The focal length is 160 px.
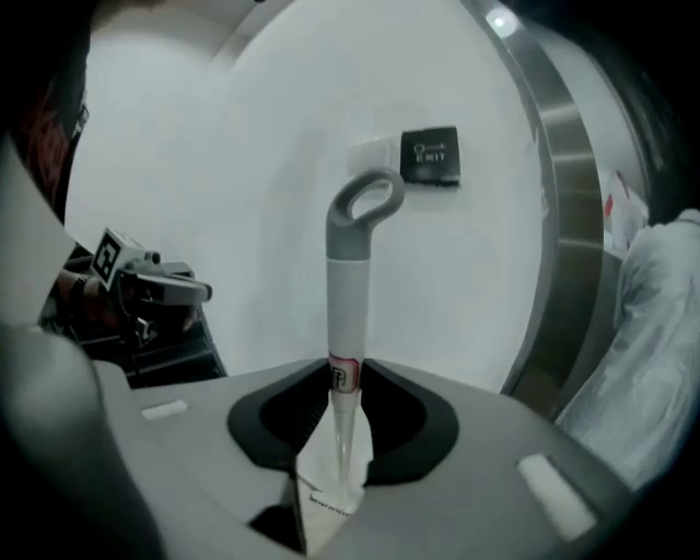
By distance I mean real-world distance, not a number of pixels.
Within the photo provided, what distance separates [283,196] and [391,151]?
273mm

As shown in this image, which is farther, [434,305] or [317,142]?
[317,142]

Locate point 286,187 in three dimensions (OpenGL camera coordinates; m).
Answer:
(-0.161, 0.225, -0.364)

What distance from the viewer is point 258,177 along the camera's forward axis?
0.420 m

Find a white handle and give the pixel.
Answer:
(347,295)

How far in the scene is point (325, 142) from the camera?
29.7 cm

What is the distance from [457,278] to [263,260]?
0.447 metres

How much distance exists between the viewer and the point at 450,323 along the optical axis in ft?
0.666

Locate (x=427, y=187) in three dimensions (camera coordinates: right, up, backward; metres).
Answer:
(0.109, 0.130, -0.208)

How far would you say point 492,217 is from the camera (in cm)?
16.4

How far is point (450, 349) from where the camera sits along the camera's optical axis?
0.203 metres

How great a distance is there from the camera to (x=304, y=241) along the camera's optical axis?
341mm

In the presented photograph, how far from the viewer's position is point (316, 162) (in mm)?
312

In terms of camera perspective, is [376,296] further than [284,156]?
No

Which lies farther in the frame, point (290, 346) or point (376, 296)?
point (290, 346)

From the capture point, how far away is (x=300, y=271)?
35.3 cm

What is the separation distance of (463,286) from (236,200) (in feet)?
2.296

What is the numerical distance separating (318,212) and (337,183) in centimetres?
6.8
